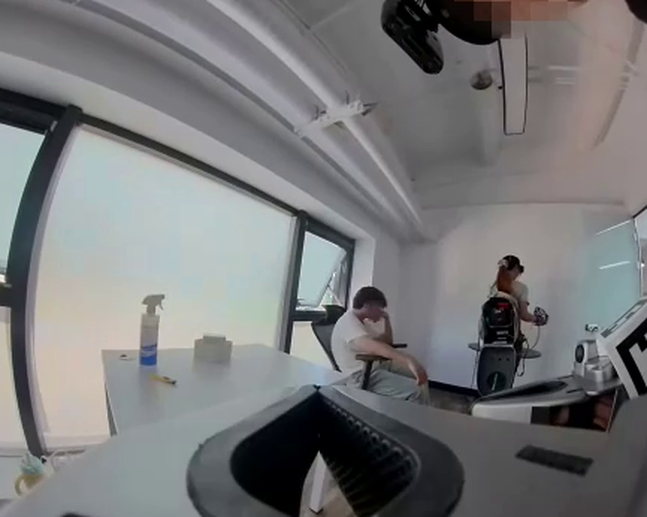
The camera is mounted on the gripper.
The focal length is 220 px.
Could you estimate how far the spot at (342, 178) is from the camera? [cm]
Around 171.8 cm
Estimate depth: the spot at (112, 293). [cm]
Around 87.2 cm
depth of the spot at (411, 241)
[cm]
Around 300.0 cm
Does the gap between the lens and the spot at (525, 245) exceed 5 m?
No
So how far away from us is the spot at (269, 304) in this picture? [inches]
Around 66.1 in
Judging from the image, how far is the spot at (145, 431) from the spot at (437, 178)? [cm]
Around 369.2 cm
